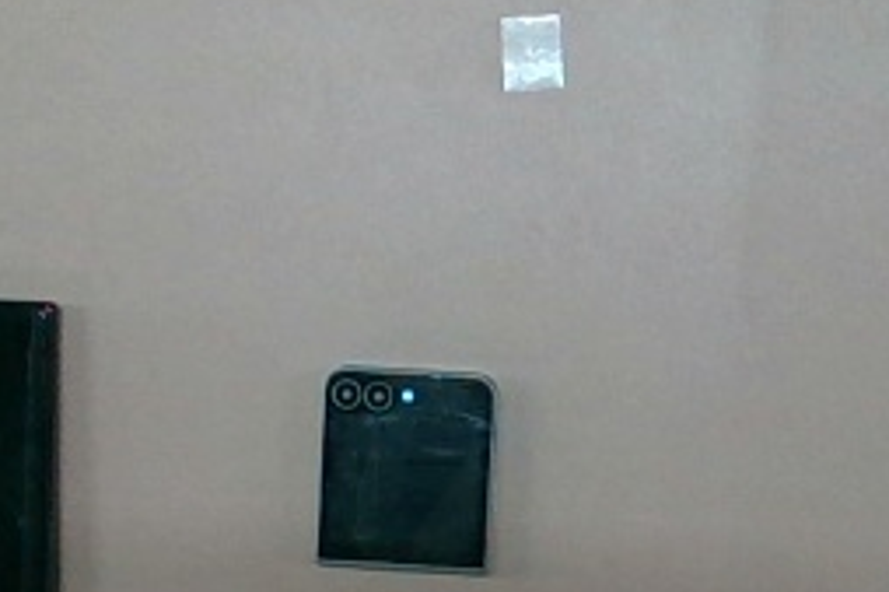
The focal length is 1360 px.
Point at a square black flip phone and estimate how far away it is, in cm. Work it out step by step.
Location: (407, 432)
Edges: (401, 566), (411, 373)
Apparent span = sqrt((411 - 401)^2 + (566 - 373)^2) = 193 px
True span: about 8.2 cm
Distance = focal length * true span / apparent span = 1360 * 8.2 / 193 = 57.8 cm
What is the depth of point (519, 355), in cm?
56.6
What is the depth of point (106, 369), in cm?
57.9
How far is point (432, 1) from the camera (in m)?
0.55
